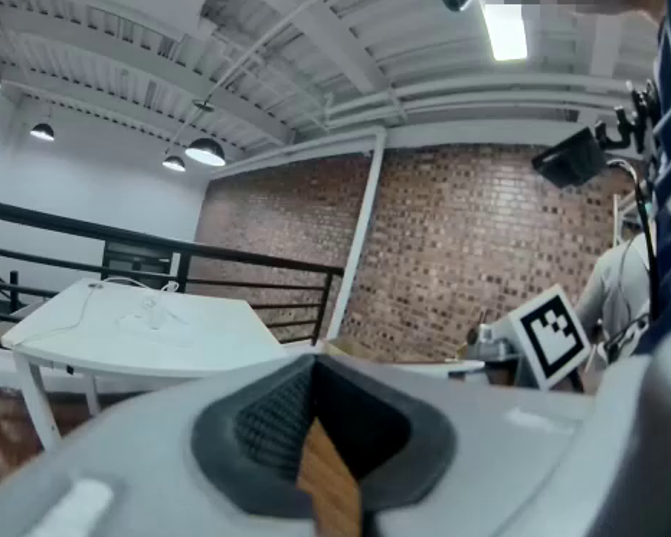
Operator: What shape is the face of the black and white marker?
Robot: square
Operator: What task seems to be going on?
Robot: gripping a brown, wood-like object
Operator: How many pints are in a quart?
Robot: 2 pints
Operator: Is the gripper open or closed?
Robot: closed on an object
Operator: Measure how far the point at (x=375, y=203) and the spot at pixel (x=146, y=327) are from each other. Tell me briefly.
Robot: ~2.14 metres
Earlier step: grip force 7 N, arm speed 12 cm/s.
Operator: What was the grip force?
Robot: 7 N
